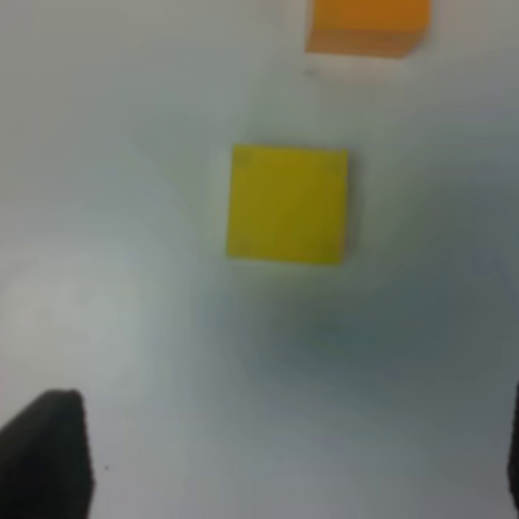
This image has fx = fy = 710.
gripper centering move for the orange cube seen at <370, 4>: 38mm to the right; 54mm up
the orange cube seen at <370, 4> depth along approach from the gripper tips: 162mm
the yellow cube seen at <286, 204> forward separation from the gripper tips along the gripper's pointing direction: 131mm
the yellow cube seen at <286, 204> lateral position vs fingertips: 7mm to the right
